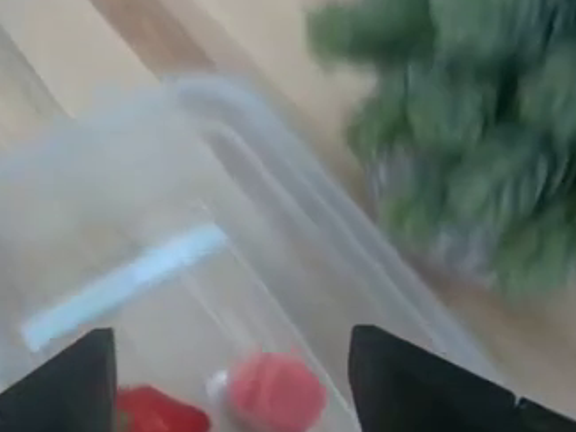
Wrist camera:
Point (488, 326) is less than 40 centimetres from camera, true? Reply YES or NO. YES
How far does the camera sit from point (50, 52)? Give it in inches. 10.4 inches.
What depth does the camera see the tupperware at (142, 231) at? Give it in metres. Its depth is about 0.222 metres.
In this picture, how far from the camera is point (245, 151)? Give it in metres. 0.198 metres from the camera.
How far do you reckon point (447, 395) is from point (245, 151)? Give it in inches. Straight line: 5.2 inches.
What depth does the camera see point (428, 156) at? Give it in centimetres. Roughly 15.4 centimetres from the viewpoint.
